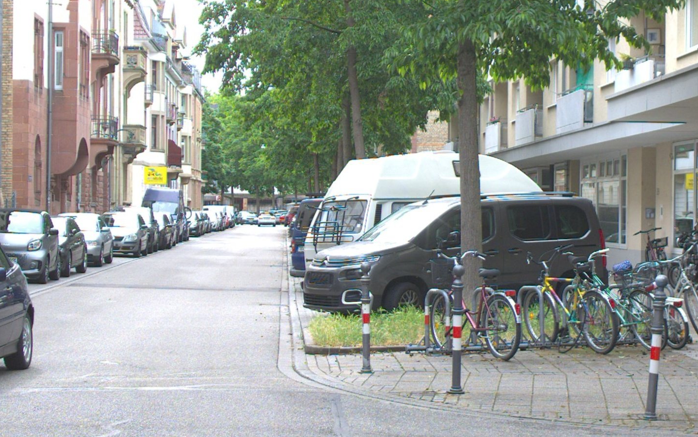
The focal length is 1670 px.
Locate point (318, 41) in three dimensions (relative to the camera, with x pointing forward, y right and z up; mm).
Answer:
(43181, -775, 4529)

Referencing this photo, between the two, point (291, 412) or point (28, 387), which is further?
point (28, 387)

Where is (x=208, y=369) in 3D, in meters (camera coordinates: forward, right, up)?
(15.89, -1.34, -1.42)

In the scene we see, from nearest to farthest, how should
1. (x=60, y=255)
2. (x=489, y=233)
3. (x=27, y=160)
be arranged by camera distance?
(x=489, y=233)
(x=60, y=255)
(x=27, y=160)

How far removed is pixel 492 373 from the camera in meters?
15.5

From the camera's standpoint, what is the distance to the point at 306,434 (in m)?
10.9

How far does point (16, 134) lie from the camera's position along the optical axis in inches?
2099

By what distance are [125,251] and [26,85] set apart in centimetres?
834

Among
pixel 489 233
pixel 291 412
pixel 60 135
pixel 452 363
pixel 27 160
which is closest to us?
pixel 291 412

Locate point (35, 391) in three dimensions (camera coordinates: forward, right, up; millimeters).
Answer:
(13833, -2597, -1423)

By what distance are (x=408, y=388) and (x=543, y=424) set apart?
234 centimetres

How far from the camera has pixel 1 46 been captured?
46271 millimetres

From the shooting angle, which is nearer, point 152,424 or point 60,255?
point 152,424

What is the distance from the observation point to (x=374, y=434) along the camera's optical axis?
1104 cm

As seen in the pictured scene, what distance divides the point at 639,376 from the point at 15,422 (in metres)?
6.14

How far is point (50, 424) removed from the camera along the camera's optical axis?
1148 centimetres

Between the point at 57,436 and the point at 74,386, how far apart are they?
3.26m

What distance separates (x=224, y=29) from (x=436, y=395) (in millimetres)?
28671

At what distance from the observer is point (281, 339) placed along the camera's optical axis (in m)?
20.1

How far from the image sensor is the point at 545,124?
52.2 meters

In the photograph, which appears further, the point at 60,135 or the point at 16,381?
the point at 60,135

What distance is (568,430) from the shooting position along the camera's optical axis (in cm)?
1166

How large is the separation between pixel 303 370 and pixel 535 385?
241 cm
